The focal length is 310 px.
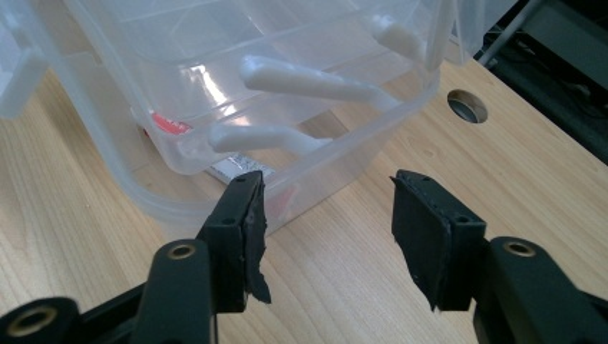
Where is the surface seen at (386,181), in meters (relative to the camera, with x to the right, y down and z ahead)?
(0.071, 0.008, 0.266)

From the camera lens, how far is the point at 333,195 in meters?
0.25

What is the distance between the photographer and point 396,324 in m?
0.21

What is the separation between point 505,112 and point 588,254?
0.16 metres

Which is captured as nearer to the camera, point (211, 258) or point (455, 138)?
point (211, 258)

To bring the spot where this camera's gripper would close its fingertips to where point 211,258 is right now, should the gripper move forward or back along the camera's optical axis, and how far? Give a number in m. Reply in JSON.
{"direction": "back", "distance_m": 0.044}

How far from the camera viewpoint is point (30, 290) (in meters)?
0.17

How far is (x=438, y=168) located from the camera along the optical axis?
287mm

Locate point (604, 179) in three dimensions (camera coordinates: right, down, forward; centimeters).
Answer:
(32.1, 0.8, 33.0)

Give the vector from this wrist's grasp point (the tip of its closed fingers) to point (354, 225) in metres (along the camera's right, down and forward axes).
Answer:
(0.030, 0.034, 0.125)

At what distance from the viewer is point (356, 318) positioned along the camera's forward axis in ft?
0.67

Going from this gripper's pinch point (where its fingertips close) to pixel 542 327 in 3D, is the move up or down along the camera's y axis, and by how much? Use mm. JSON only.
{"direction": "down", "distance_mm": 18}

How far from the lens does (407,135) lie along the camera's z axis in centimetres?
30.0

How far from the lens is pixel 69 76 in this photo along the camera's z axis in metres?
0.13

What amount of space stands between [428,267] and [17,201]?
9.47 inches

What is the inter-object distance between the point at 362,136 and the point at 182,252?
0.370 ft

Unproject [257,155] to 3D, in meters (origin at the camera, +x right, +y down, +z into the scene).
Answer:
(-0.036, -0.013, 0.245)

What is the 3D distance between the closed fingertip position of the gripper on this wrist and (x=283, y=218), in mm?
109

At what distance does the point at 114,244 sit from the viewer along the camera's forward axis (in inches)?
7.66

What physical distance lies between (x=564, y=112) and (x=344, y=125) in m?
1.76

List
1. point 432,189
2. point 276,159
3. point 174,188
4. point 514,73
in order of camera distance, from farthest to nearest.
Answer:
1. point 514,73
2. point 276,159
3. point 174,188
4. point 432,189

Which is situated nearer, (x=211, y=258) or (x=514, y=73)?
(x=211, y=258)

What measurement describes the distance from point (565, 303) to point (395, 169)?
0.23 metres

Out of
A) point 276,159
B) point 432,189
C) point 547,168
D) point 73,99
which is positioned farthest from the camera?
point 547,168

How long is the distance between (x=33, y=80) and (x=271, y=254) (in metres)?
0.17

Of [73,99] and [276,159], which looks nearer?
[73,99]

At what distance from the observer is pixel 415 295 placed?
0.720 ft
